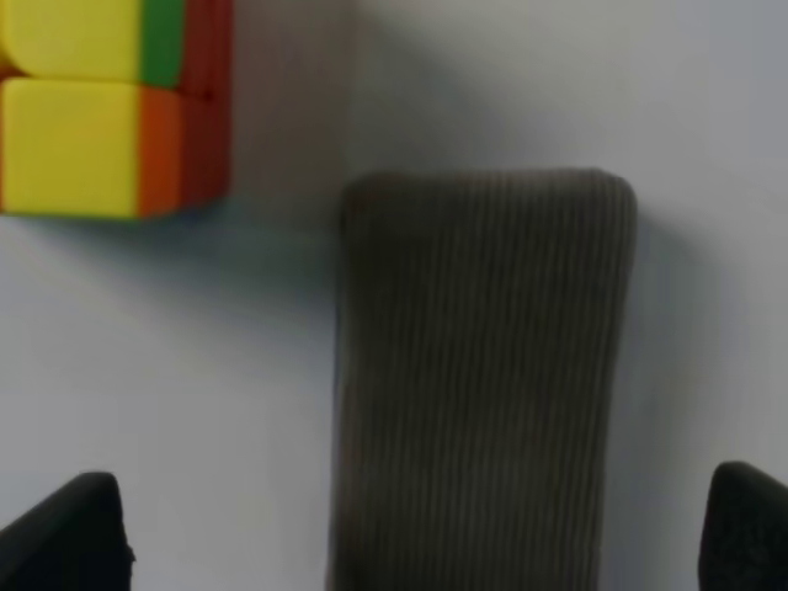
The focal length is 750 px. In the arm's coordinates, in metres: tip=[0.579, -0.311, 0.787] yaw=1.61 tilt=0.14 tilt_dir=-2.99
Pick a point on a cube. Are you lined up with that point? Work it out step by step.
Cube: at (112, 104)
Where the gripper would land: (405, 386)
Offset right in the image ≈ -0.044 m
Offset up in the image ≈ 0.058 m
Image right, in the arm's axes = (cos(yaw), sin(yaw)) = (cos(1.61), sin(1.61)) = (-0.039, 0.999)
Image up, in the arm's axes = (-sin(yaw), cos(yaw)) = (-0.999, -0.039)
Move = offset right × image right + offset up × image up = -0.044 × (-0.039, 0.999) + 0.058 × (-0.999, -0.039) = (-0.056, -0.046) m
New position = tip + move = (0.579, -0.311) + (-0.056, -0.046) = (0.523, -0.357) m
Distance to move = √((-0.056)² + (-0.046)²) = 0.072 m
Lined up (within 0.02 m)? 0.072 ≥ 0.02, so no
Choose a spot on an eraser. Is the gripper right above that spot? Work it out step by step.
Eraser: at (480, 371)
Where the gripper would land: (405, 386)
Offset right in the image ≈ 0.016 m
Offset up in the image ≈ 0.003 m
Image right, in the arm's axes = (cos(yaw), sin(yaw)) = (cos(1.61), sin(1.61)) = (-0.039, 0.999)
Image up, in the arm's axes = (-sin(yaw), cos(yaw)) = (-0.999, -0.039)
Move = offset right × image right + offset up × image up = 0.016 × (-0.039, 0.999) + 0.003 × (-0.999, -0.039) = (-0.004, 0.016) m
New position = tip + move = (0.579, -0.311) + (-0.004, 0.016) = (0.575, -0.295) m
Distance to move = √((-0.004)² + 0.016²) = 0.016 m
Lined up (within 0.02 m)? 0.016 < 0.02, so yes
